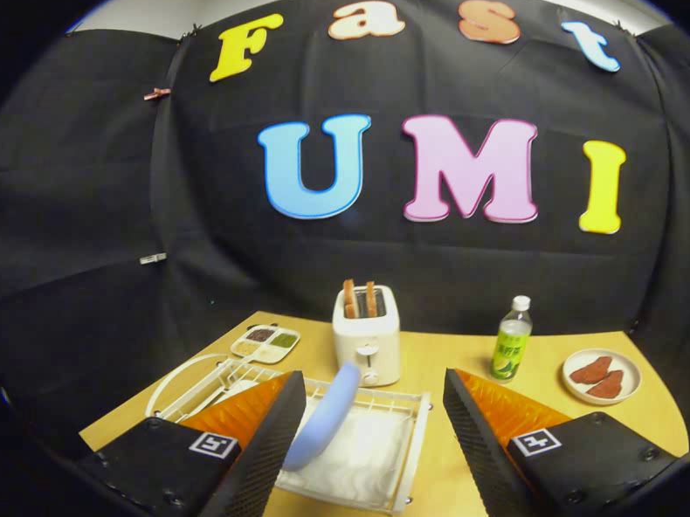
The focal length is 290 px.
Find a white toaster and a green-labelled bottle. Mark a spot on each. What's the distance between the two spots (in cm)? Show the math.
White toaster: at (366, 336), depth: about 45.7 cm
Green-labelled bottle: at (512, 340), depth: about 45.5 cm
Gap in the image plane: about 26.0 cm
Depth gap = 45.7 - 45.5 = 0.2 cm
Straight-line distance = sqrt(gap in the image plane^2 + depth gap^2) = sqrt(26.0^2 + 0.2^2) = 26.0 cm
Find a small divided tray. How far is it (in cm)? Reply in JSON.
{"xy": [265, 343], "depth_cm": 60.6}
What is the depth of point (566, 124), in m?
0.555
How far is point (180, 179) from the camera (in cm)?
69.6
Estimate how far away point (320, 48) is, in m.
0.555
